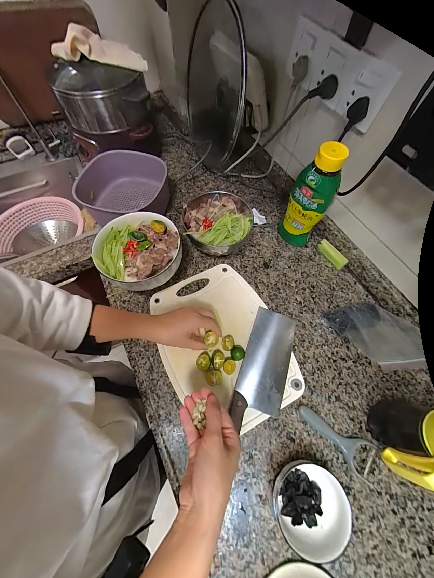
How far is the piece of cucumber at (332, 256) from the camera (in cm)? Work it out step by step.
Edge pixels: (320, 241), (344, 266)
Real size: about 9.2 cm
Size in pixels = sqrt((344 - 320)^2 + (266 - 241)^2) = 35 px
Focal length: about 220 px
Depth = focal length * real size / size in pixels = 220 * 9.2 / 35 = 57.8 cm
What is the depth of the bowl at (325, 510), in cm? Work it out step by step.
Edge pixels: (312, 463), (312, 563)
Real size: about 16.2 cm
Size in pixels = 563 - 463 = 100 px
Depth = focal length * real size / size in pixels = 220 * 16.2 / 100 = 35.6 cm
